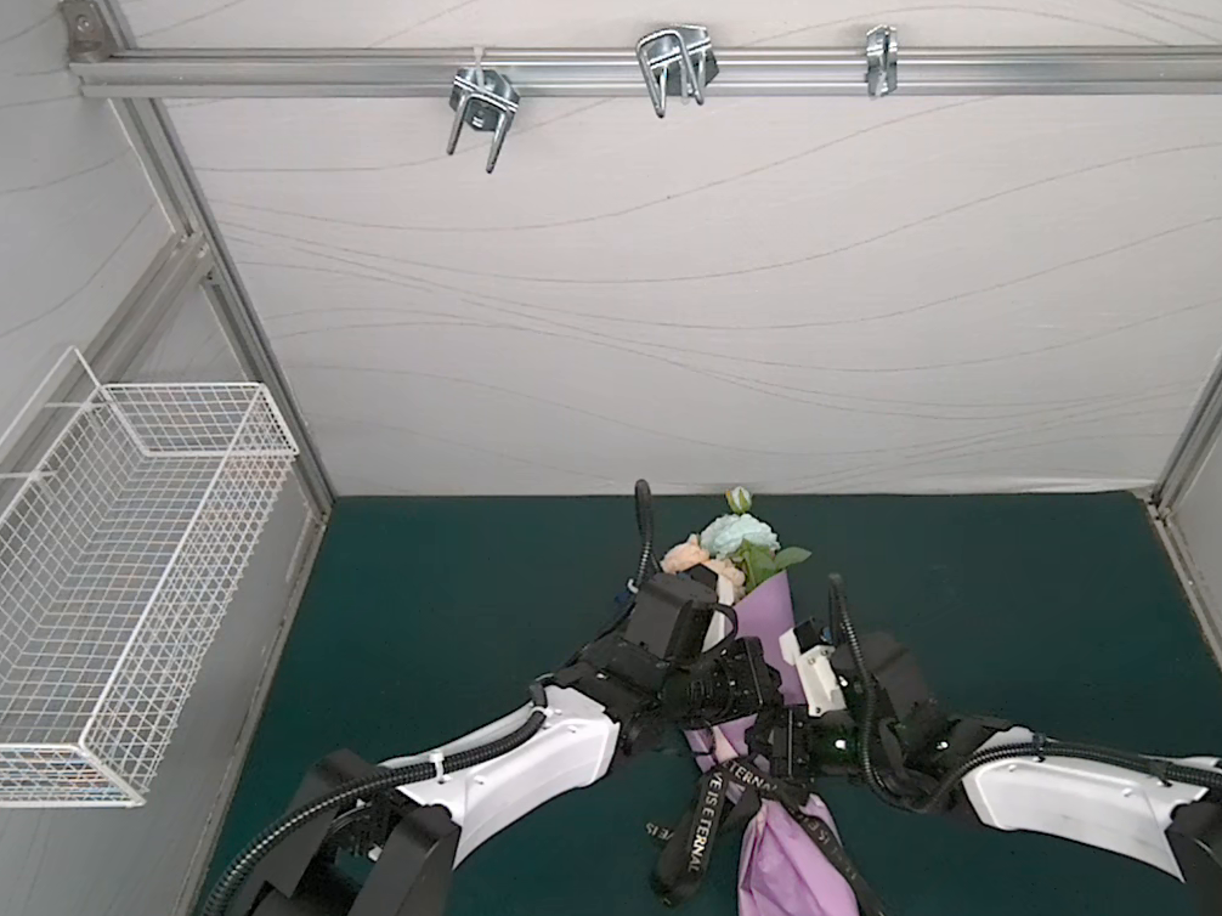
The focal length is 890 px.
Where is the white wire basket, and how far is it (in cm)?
(46, 642), 69.4 cm
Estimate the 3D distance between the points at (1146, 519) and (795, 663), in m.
0.679
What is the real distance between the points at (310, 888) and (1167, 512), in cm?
121.6
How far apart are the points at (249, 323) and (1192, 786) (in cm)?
104.7
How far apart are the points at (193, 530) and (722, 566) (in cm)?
58.5
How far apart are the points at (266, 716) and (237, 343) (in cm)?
43.5
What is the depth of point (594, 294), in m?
1.035
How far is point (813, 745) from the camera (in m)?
0.802
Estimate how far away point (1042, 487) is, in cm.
129.2
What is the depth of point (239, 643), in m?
1.078
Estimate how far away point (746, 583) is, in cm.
109.7
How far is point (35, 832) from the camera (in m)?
0.733
